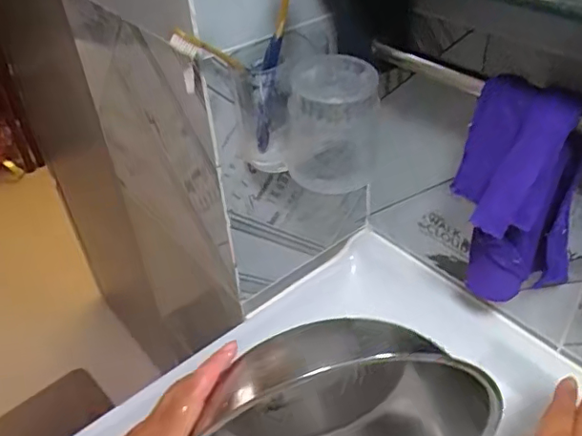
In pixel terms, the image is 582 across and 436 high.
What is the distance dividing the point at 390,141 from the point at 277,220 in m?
0.160

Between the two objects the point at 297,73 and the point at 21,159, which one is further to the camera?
the point at 21,159

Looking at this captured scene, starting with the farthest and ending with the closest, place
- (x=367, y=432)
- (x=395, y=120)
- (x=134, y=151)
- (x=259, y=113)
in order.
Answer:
(x=134, y=151) → (x=395, y=120) → (x=367, y=432) → (x=259, y=113)

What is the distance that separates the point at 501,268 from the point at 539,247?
43 millimetres

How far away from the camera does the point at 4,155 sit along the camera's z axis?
237.0 centimetres

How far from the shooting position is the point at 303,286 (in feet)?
2.296

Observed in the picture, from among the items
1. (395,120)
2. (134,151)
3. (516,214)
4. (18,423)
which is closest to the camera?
(516,214)

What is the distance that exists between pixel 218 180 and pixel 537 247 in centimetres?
30.5

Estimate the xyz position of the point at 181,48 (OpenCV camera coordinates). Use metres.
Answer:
(-0.081, -0.127, 0.405)

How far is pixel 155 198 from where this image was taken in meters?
0.811

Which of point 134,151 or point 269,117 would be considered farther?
point 134,151

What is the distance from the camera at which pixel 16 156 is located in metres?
2.319

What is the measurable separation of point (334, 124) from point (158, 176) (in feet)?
1.338

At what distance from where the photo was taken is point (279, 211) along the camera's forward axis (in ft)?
1.995

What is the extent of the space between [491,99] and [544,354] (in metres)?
0.308

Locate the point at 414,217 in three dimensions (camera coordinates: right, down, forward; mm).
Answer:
(151, -1, 657)

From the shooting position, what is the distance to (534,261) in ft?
1.639

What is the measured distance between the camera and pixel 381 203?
0.696 meters

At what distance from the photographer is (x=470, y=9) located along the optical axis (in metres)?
0.474

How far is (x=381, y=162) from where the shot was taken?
2.130ft

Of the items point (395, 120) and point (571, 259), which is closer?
point (571, 259)

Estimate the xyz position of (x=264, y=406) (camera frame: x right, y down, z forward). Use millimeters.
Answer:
(-23, 165, 482)

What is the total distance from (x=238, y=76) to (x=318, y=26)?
0.111m
